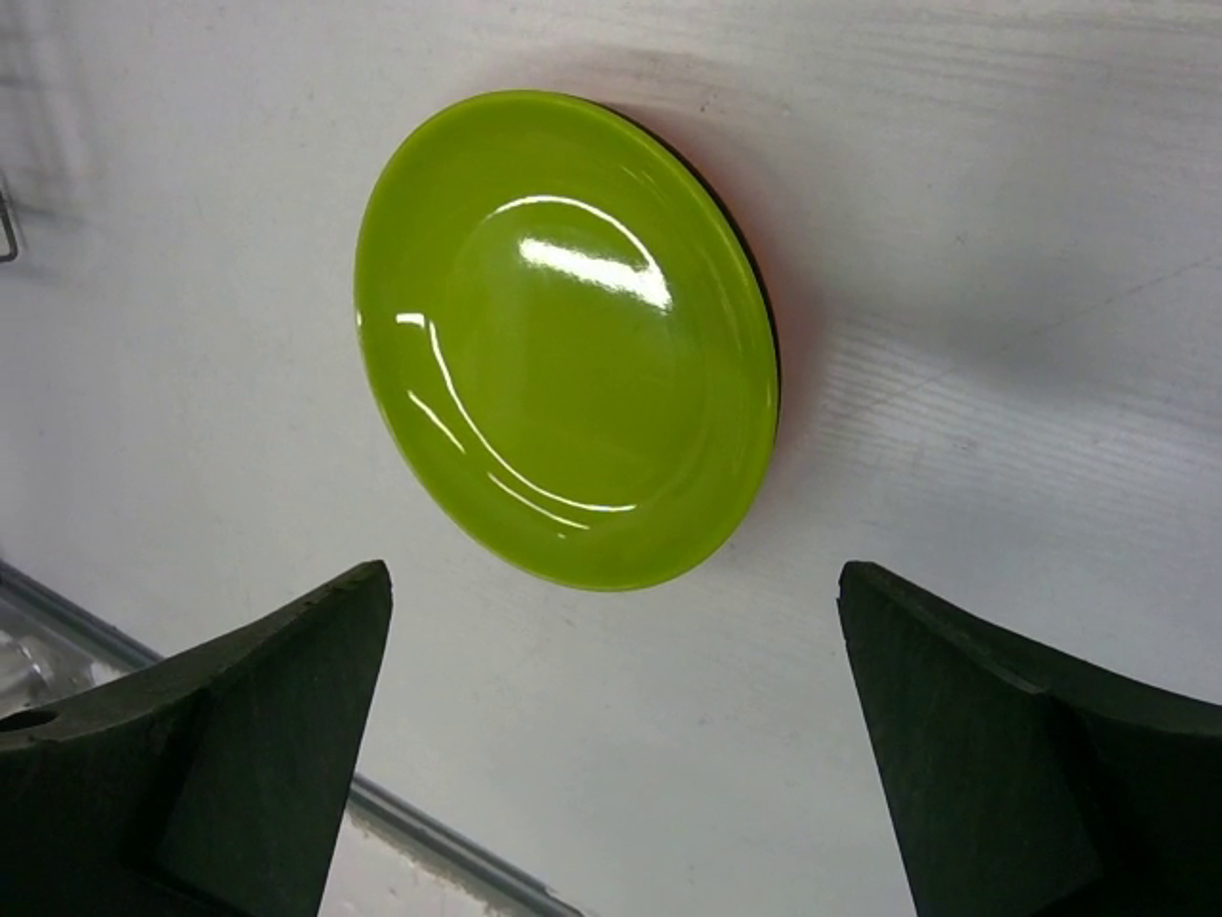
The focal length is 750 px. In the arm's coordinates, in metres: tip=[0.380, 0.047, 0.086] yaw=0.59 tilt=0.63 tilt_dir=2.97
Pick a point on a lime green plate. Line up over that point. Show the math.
Lime green plate: pixel (564, 335)
Spot straight below the gripper: (738, 449)
Offset right in the image ≈ -0.065 m
Offset up in the image ≈ 0.022 m
Image right, in the arm's axes = (cos(yaw), sin(yaw)) = (cos(0.59), sin(0.59)) = (0.831, 0.556)
Image up, in the arm's axes = (-sin(yaw), cos(yaw)) = (-0.556, 0.831)
Move = offset right * image right + offset up * image up = -0.065 * (0.831, 0.556) + 0.022 * (-0.556, 0.831) = (-0.066, -0.018) m
New position = tip + move = (0.380, 0.047) + (-0.066, -0.018) = (0.314, 0.029) m
Distance to move = sqrt((-0.066)^2 + (-0.018)^2) = 0.068 m
Already lined up (within 0.02 m)? 0.068 >= 0.02, so no
